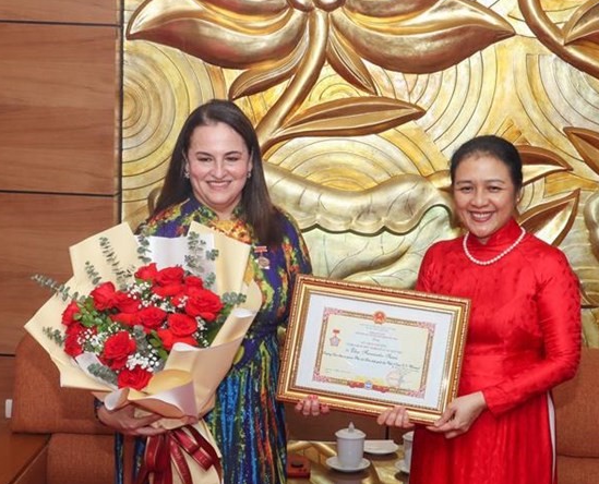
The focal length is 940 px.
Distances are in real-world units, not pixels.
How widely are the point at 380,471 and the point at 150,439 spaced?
2.95 ft

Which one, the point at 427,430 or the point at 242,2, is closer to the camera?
the point at 427,430

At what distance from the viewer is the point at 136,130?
3136mm

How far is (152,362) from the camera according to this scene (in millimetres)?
1796

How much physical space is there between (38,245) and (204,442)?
1.51 m

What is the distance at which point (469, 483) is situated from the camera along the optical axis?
2.06m

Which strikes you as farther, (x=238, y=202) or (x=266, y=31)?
(x=266, y=31)

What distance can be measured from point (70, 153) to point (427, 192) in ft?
3.96

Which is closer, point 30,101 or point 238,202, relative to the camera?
point 238,202

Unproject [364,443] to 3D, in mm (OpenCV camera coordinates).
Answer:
(196, 603, 2800)

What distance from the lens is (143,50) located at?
3.11 m

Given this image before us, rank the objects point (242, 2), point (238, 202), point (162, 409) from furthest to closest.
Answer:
point (242, 2) → point (238, 202) → point (162, 409)

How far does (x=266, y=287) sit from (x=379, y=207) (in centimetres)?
114

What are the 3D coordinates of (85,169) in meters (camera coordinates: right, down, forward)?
(-0.72, -0.24, 3.18)

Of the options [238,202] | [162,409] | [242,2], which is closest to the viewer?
[162,409]

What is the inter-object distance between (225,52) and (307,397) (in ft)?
4.65

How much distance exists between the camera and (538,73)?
3.09 meters

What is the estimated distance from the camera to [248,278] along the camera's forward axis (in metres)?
2.02

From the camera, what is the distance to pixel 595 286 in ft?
10.3

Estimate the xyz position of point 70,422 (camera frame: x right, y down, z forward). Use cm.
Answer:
(-71, 56, 290)

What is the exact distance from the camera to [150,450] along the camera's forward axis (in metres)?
1.92

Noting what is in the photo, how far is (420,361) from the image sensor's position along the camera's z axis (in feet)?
6.89

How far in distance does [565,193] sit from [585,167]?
0.11 m
